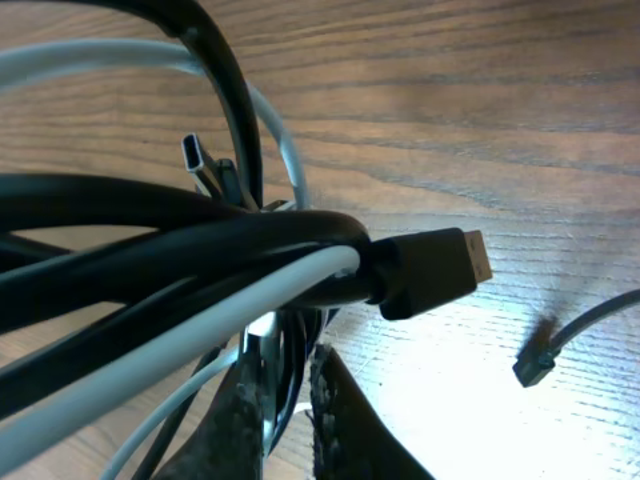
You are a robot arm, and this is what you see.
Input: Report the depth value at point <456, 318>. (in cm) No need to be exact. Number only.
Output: 21
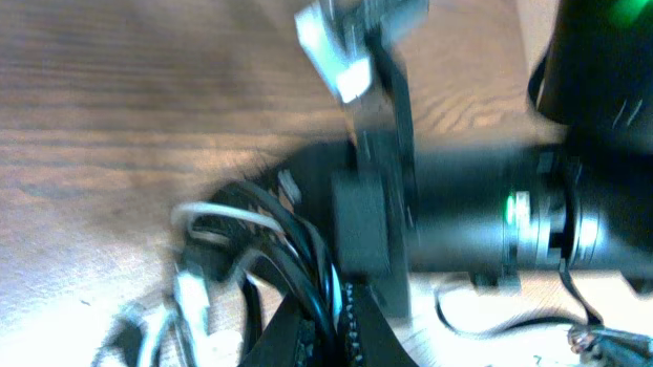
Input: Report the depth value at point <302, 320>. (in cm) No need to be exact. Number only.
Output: 8
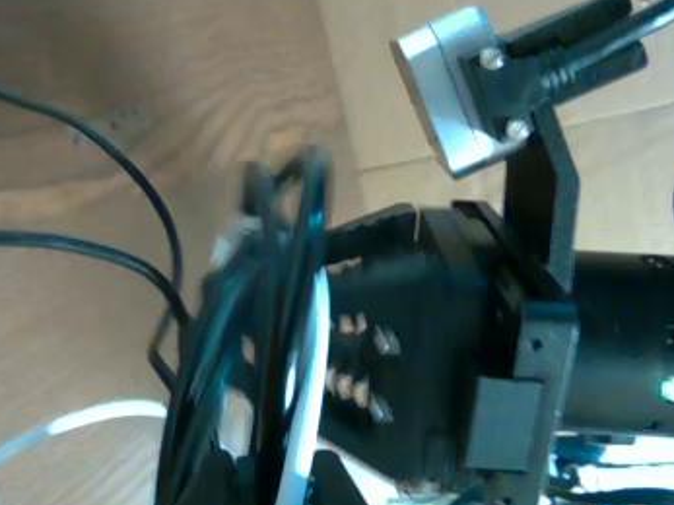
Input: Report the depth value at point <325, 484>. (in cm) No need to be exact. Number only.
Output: 8
